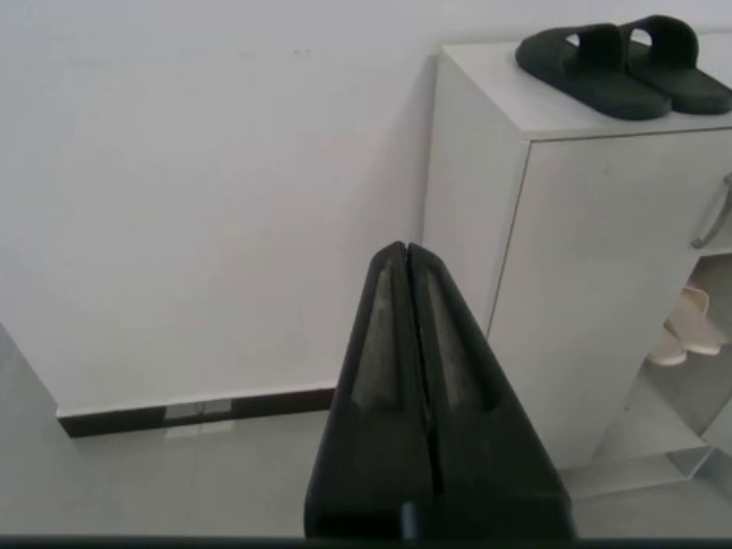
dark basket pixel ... can't see any dark basket
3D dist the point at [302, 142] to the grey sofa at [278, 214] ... grey sofa not visible
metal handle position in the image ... [723, 214]
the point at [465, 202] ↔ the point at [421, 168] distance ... 16.6 centimetres
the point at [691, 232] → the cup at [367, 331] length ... not visible
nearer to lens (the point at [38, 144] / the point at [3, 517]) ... the point at [38, 144]
